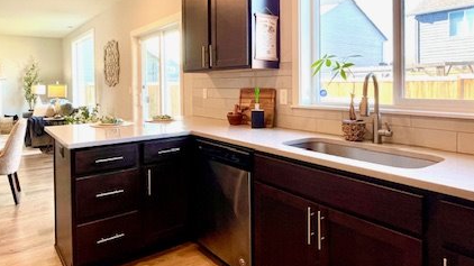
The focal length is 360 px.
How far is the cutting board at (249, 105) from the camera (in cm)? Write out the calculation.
Edge pixels: (266, 87), (266, 127)
Actual size ≈ 31.8 cm
Apparent size = 127 - 87 = 40 px
Depth = focal length · actual size / apparent size = 360 · 31.8 / 40 = 286.2 cm
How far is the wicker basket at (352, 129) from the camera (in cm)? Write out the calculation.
Edge pixels: (341, 129), (366, 129)
Actual size ≈ 14.2 cm
Apparent size = 366 - 341 = 25 px
Depth = focal length · actual size / apparent size = 360 · 14.2 / 25 = 204.5 cm
